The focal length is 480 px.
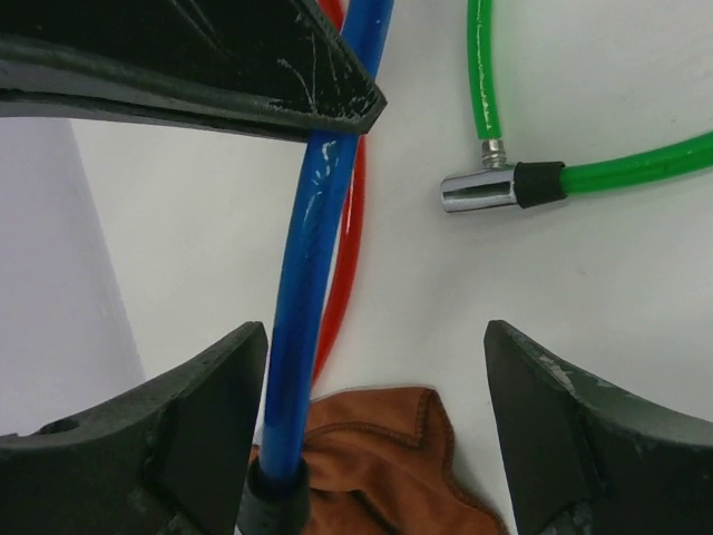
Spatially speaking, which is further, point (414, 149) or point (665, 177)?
point (414, 149)

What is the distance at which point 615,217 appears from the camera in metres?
0.20

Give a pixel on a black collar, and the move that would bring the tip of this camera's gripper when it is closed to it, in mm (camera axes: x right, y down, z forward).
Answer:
(276, 503), offset (-29, 48, -10)

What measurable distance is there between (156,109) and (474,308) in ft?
0.65

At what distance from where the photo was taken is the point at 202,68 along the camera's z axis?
9.7 centimetres

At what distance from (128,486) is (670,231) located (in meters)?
0.21

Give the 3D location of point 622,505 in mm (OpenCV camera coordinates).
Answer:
(35, 32, 61)

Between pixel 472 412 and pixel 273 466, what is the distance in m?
0.16

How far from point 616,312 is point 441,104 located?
0.14 m

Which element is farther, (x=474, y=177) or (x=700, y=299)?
(x=474, y=177)

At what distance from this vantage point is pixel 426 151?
268mm

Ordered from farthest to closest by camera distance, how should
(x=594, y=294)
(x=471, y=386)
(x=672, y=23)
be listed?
(x=471, y=386), (x=594, y=294), (x=672, y=23)

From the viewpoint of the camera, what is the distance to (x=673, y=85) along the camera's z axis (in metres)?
0.18

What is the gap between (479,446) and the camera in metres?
0.27

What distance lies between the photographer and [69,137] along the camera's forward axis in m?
0.67

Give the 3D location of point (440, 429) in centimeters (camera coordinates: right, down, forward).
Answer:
(5.0, 9.6, 28.2)

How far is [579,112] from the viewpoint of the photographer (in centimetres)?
20.7

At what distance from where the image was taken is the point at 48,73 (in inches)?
3.29
